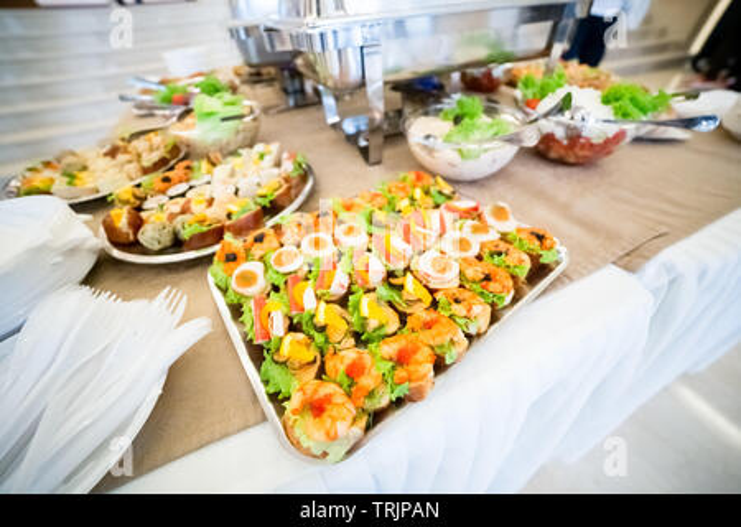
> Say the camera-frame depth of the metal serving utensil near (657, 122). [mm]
Around 617 mm
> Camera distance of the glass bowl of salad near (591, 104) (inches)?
Around 29.3 in
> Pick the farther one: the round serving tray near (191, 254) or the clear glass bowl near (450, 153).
The clear glass bowl
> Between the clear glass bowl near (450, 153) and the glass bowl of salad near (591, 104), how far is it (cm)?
Around 32.1 cm
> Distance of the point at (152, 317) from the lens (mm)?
Around 434 mm
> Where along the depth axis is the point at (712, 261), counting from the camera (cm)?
Around 54.2 cm
